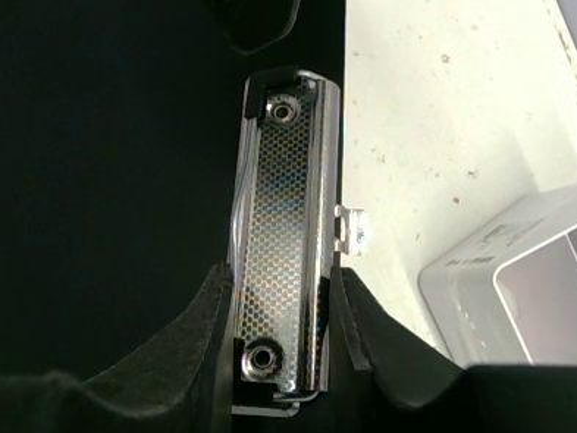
point x=294, y=85 observed depth ... 15.4 cm.
point x=545, y=314 depth ... 37.4 cm.
spatial distance point x=52, y=219 to point x=353, y=140 ... 24.6 cm.
front-most of point x=173, y=203, point x=25, y=40 ... Point x=173, y=203.
